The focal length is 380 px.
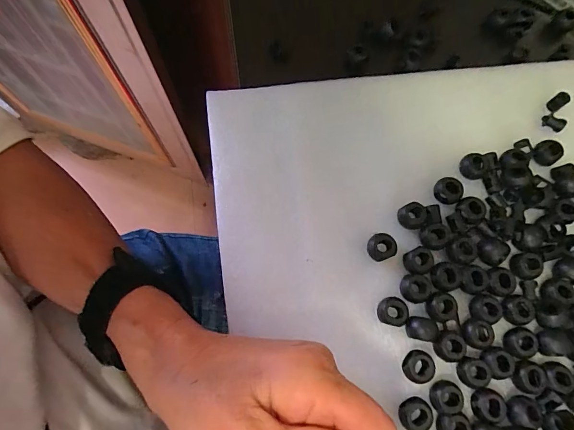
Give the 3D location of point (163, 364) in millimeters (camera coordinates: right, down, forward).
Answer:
(-57, 69, 175)

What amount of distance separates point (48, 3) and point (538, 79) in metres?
0.55

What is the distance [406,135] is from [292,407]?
0.602 feet

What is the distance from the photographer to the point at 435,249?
23.7 centimetres

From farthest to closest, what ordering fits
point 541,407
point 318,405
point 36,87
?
point 36,87 > point 541,407 > point 318,405

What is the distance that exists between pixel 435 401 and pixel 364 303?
0.06 meters

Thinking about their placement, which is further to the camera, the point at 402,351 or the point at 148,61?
the point at 148,61

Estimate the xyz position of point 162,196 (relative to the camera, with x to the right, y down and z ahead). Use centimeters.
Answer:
(-33.2, -4.9, 100.7)

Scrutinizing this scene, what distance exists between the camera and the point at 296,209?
0.25 metres

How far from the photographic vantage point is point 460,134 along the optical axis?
258 millimetres

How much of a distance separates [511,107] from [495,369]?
17.8 centimetres

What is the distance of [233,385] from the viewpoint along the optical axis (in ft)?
0.52

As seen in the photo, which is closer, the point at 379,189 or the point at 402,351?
the point at 402,351

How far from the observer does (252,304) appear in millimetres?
229

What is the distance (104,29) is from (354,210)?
42.7 cm

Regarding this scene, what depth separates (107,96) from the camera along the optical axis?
686 mm

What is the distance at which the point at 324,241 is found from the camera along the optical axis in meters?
0.24

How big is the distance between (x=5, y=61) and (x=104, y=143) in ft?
0.85

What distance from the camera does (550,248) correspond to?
9.25 inches

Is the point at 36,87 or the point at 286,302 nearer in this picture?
the point at 286,302

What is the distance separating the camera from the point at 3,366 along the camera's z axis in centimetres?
21.9

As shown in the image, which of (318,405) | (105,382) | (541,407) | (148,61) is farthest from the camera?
(148,61)

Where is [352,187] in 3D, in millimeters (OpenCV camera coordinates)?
(44, -18, 251)
